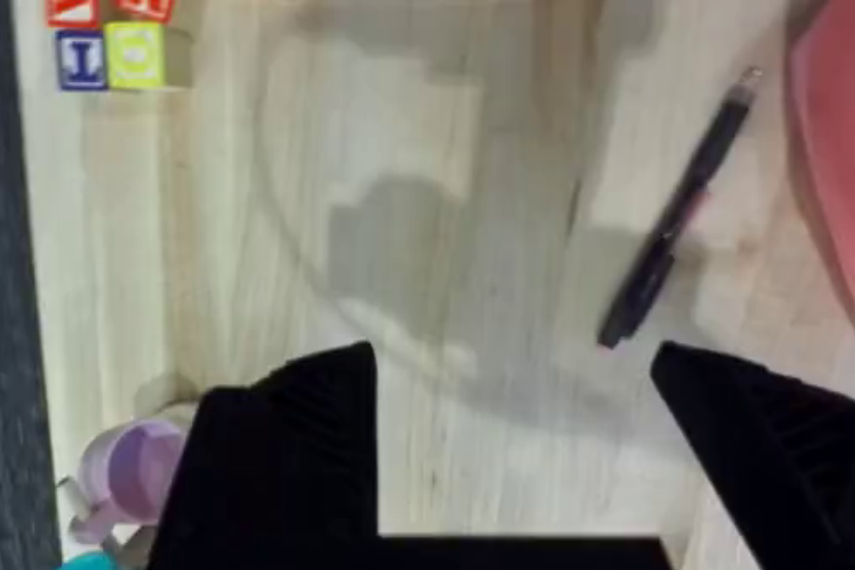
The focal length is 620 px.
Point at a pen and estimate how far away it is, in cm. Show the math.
Position in the image: (649, 268)
Edges: (607, 348), (760, 70)
Span in pixels = sqrt((760 - 607)**2 + (348 - 70)**2) = 317 px
Actual span ~ 14.5 cm
Distance = focal length * actual span / span in pixels = 620 * 14.5 / 317 = 28.4 cm
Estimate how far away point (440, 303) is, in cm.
34.4
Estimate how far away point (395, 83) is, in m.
0.317
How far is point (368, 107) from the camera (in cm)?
32.3
